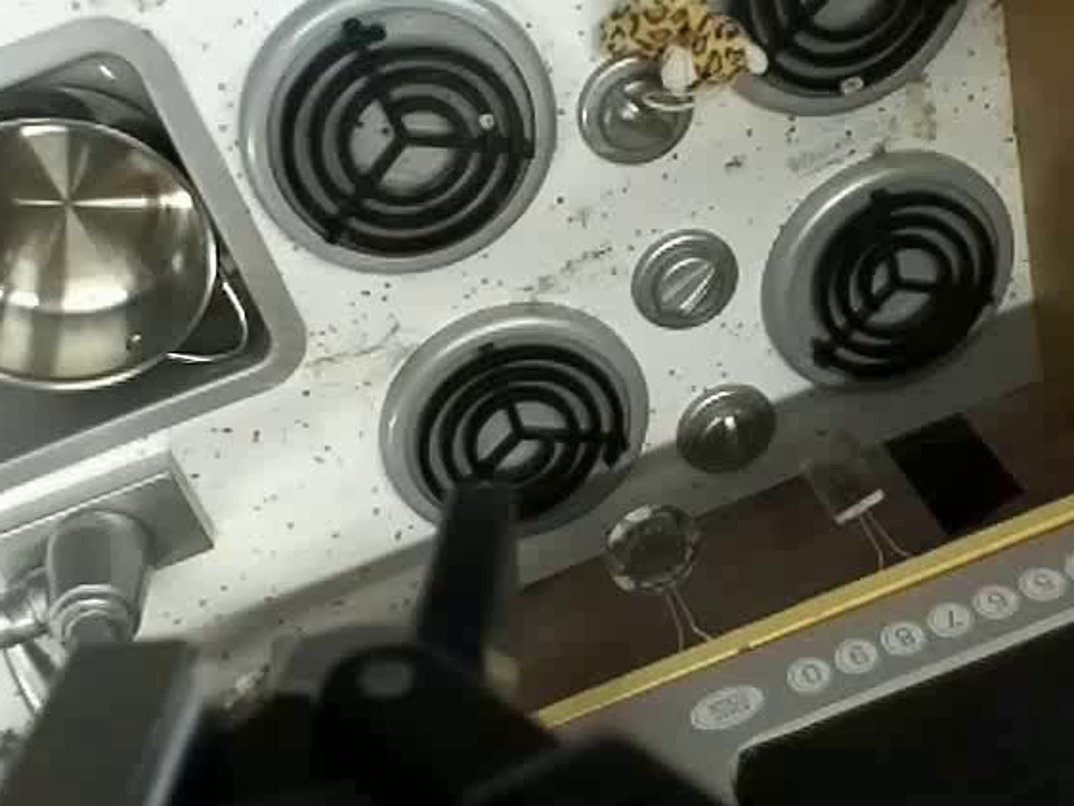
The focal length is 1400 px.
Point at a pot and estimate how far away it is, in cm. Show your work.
Pixel: (52, 251)
Opposite edges: (15, 119), (69, 388)
Span in the image = √((69 − 15)² + (388 − 119)²) = 274 px
Real span ≈ 11.8 cm
Depth = focal length × real span ÷ span in the image = 1400 × 11.8 ÷ 274 = 60.3 cm
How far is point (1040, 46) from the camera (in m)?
0.632
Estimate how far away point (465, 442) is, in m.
0.672
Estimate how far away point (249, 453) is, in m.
0.661
